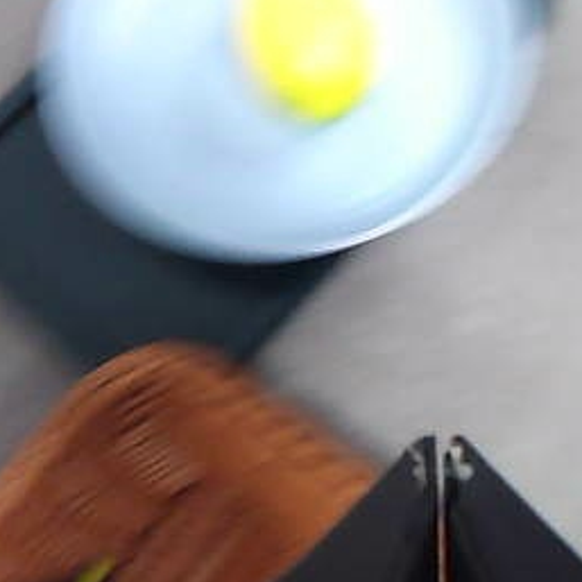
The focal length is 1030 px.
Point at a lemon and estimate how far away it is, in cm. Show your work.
Position in the image: (306, 32)
Opposite edges: (247, 65), (364, 6)
Size in pixels = √((364 − 247)² + (65 − 6)²) = 131 px
True size ≈ 5.4 cm
Distance from the camera = focal length × true size ÷ size in pixels = 1030 × 5.4 ÷ 131 = 42.5 cm
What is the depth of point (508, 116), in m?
0.452
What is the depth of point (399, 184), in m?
0.439
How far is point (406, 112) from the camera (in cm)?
45.2
